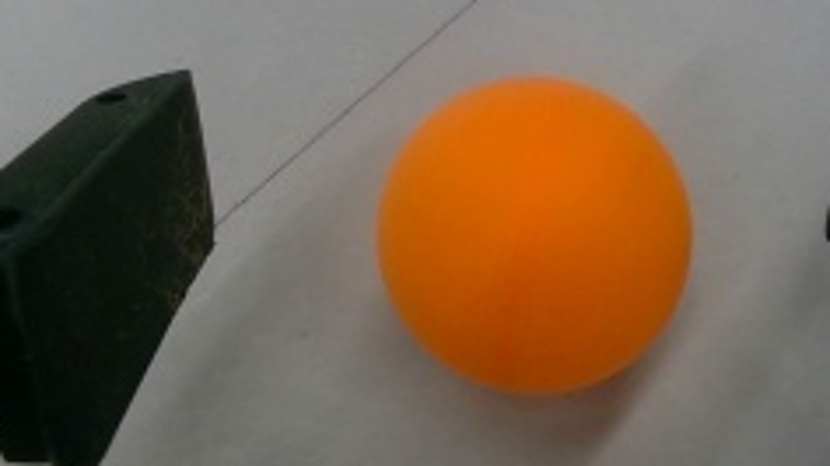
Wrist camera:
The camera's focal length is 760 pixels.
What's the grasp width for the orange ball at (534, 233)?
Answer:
3.8 centimetres
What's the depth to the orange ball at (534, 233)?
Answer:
8.3 centimetres
